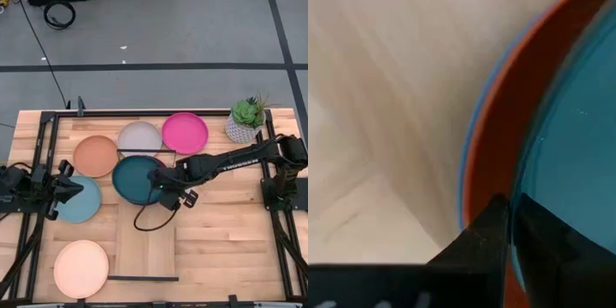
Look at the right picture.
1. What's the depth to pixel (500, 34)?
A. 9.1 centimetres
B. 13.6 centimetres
B
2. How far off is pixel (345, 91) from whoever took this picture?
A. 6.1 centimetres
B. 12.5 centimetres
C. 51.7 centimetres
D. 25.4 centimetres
B
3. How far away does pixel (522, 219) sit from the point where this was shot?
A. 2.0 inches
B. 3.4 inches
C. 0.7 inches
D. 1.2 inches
B
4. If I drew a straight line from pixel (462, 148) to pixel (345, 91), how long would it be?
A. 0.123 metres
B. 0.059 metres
B
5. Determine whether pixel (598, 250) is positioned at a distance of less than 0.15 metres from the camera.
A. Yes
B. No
A
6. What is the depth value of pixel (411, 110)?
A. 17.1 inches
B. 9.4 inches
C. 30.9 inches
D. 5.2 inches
D
